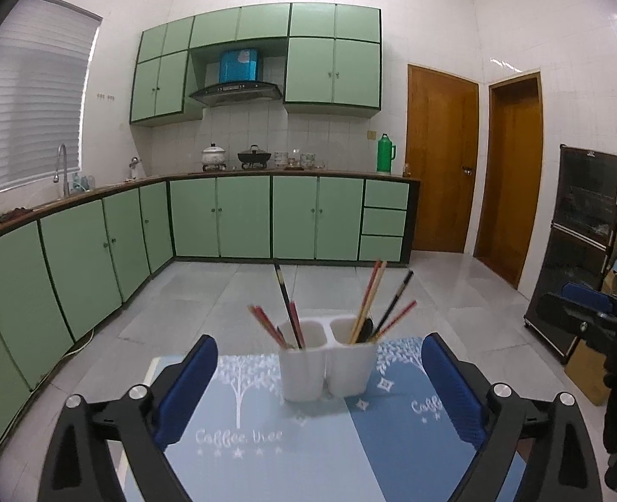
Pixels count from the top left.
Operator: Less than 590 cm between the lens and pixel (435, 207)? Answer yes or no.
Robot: yes
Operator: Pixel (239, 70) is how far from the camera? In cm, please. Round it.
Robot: 191 cm
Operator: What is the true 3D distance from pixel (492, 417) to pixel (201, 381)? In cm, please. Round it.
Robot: 11 cm
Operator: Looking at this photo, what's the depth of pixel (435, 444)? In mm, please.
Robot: 278 mm
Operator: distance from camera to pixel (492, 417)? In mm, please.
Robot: 57 mm
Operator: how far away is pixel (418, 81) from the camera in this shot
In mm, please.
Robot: 2135 mm
